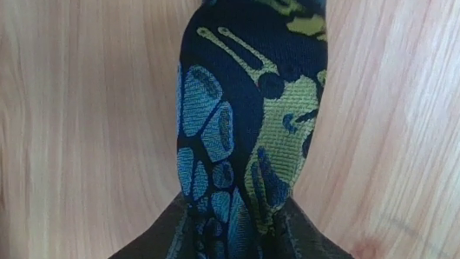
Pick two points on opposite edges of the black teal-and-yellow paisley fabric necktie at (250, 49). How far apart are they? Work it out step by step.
Physical size: about 3.4 cm
Opposite edges: (181, 46), (326, 53)
Apparent size = sqrt((326 - 181)^2 + (53 - 46)^2) = 145 px
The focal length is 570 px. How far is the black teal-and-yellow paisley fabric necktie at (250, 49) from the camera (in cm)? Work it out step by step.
Distance from the camera = focal length * physical size / apparent size = 570 * 3.4 / 145 = 13.4 cm
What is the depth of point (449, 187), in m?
0.200
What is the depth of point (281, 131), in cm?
12.8
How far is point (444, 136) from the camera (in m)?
0.193
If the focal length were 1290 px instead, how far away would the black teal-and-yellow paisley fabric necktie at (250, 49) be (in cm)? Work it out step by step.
Distance from the camera = focal length * physical size / apparent size = 1290 * 3.4 / 145 = 30.2 cm
